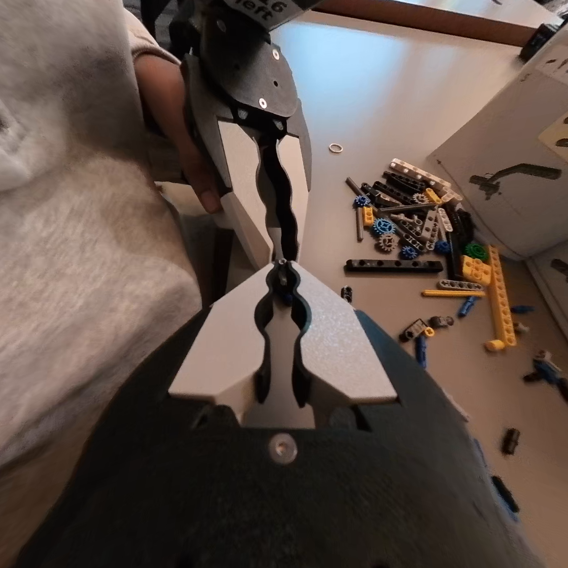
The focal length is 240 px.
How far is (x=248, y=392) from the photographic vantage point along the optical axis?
0.228 ft

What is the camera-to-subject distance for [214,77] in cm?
13.2

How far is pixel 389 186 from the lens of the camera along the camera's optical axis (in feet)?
0.822

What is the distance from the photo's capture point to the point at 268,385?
81mm

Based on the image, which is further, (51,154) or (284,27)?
(284,27)

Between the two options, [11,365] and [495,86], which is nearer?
[11,365]

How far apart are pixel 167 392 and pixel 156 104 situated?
0.196 m

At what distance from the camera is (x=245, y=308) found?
3.71 inches

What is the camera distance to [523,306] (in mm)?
201

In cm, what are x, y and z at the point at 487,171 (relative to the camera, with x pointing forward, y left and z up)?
(24.0, -20.5, 11.3)

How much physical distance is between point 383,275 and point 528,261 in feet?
0.492

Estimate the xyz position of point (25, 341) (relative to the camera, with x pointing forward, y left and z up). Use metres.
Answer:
(0.093, 0.101, -0.022)

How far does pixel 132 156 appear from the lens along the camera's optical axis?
0.544ft

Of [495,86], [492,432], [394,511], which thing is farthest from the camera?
[495,86]

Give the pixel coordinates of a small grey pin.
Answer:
[282, 270]

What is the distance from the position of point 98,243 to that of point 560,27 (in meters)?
0.901

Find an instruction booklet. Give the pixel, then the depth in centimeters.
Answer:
(507, 172), 22.3 centimeters

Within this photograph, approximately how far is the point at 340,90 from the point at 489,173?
0.801ft

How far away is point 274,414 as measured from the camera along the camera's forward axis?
0.480ft
